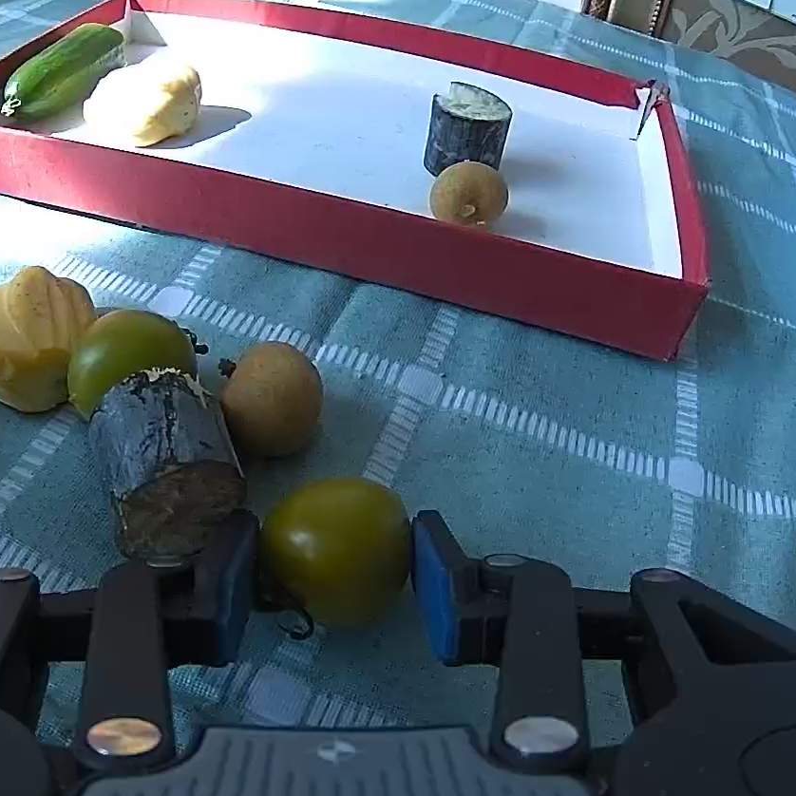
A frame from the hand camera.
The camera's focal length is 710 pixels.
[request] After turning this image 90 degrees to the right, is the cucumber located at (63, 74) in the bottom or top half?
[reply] top
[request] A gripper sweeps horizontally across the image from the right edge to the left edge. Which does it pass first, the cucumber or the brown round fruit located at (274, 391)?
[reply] the brown round fruit
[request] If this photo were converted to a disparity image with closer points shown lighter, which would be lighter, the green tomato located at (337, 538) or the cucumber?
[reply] the green tomato
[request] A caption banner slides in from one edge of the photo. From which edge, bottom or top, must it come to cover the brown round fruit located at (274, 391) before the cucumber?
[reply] bottom
